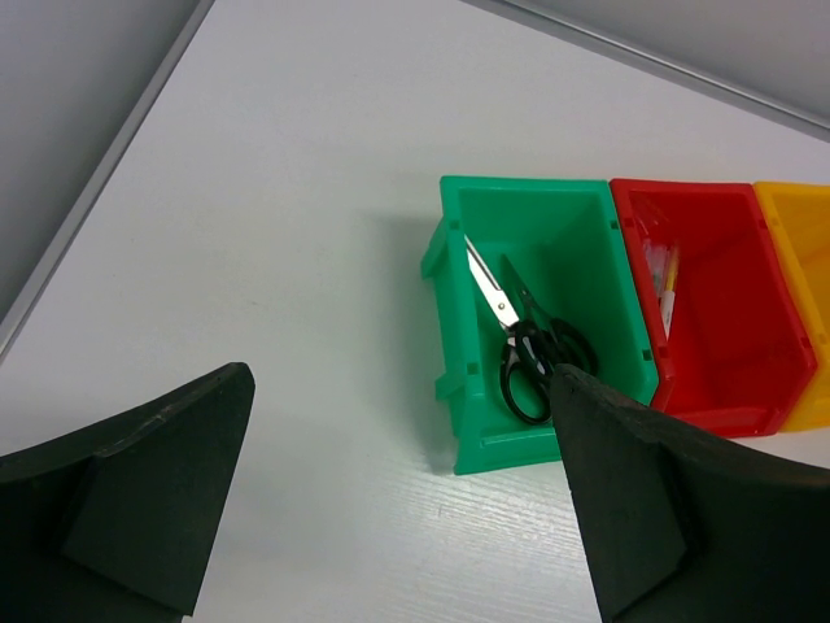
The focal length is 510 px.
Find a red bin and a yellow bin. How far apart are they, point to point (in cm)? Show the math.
Red bin: at (735, 360), depth ≈ 36.2 cm
Yellow bin: at (796, 208), depth ≈ 37.9 cm
Offset across the image ≈ 12.7 cm
Depth offset = 37.9 - 36.2 = 1.7 cm
Straight-line distance = √(offset across the image² + depth offset²) = √(12.7² + 1.7²) = 12.8 cm
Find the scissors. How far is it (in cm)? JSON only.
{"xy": [540, 343], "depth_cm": 33.3}
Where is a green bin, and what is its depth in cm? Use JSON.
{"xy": [554, 227], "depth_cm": 36.3}
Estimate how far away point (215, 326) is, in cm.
32.6
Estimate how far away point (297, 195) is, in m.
0.368
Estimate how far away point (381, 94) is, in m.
0.413
